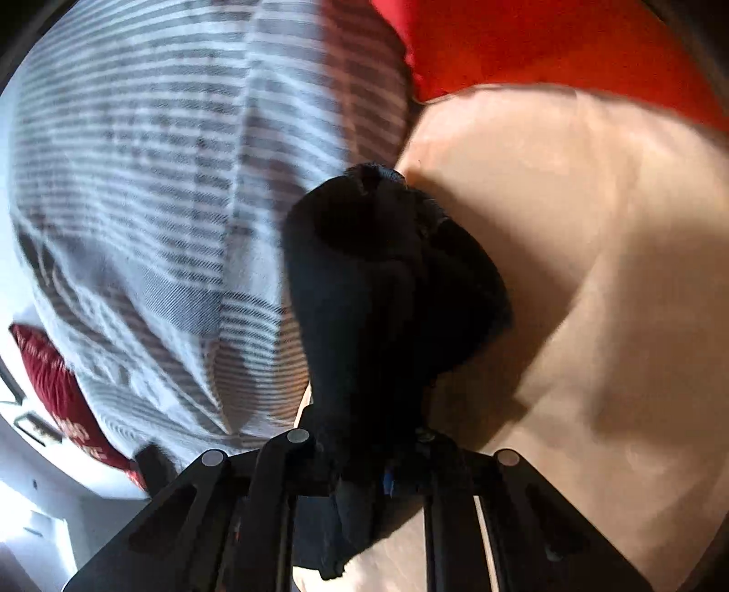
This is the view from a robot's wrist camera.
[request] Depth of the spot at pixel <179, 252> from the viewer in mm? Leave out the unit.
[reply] 196
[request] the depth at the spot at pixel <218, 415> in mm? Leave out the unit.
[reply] 344
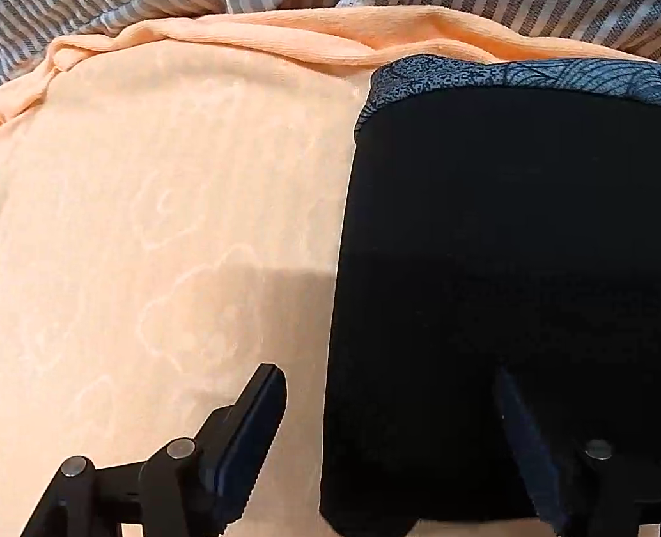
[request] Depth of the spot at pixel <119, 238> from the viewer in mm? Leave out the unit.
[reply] 205
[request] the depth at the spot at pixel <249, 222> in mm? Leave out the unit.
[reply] 201
